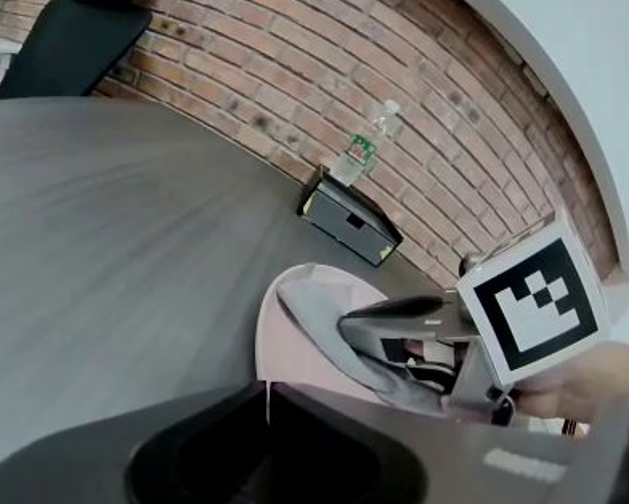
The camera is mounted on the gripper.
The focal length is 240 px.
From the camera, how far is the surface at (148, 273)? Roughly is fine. Looking through the camera, the surface at (148, 273) is about 148 millimetres away.
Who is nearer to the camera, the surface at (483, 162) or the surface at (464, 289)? Of the surface at (483, 162) and the surface at (464, 289), the one in front from the camera's view is the surface at (464, 289).
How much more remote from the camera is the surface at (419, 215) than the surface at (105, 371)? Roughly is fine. Along the viewing axis, the surface at (419, 215) lies beyond the surface at (105, 371) by 635 millimetres.
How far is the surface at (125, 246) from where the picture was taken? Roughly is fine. The surface at (125, 246) is at a depth of 151 millimetres.
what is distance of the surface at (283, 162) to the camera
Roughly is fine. The camera sees the surface at (283, 162) at a depth of 657 millimetres.
